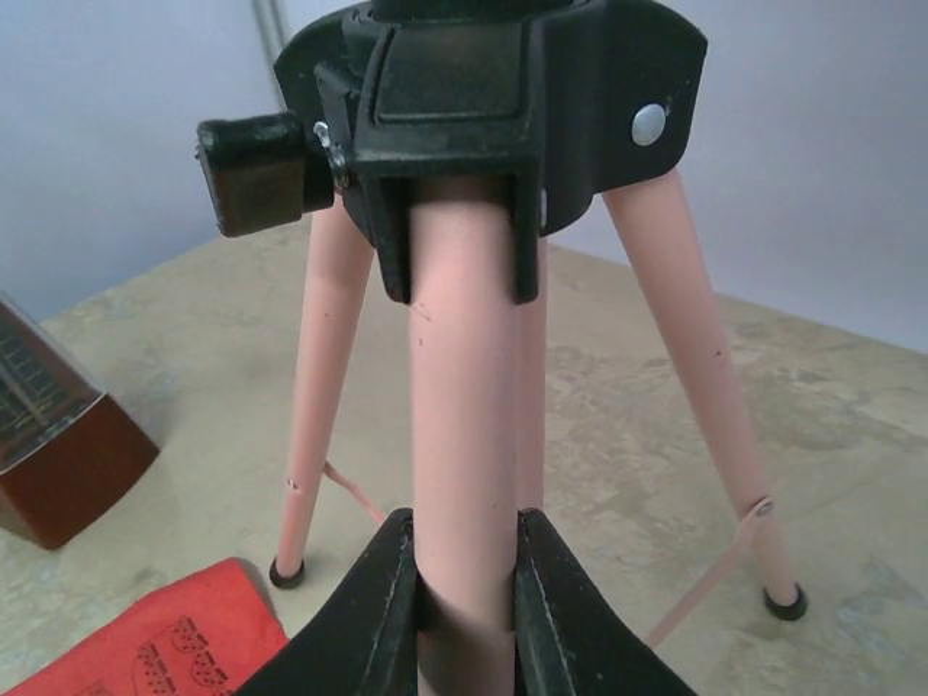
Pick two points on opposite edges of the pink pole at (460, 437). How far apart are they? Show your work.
Physical span: about 1.3 cm
Opposite edges: (413, 437), (515, 437)
Span in pixels = 515 - 413 = 102 px
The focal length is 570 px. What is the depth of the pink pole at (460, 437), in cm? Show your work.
Distance = focal length * physical span / span in pixels = 570 * 1.3 / 102 = 7.3 cm
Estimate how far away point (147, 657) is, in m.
0.299
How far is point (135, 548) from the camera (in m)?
0.360
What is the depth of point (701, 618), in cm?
29.8
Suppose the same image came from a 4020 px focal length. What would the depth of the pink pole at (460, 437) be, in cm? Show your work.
Distance = focal length * physical span / span in pixels = 4020 * 1.3 / 102 = 51.2 cm
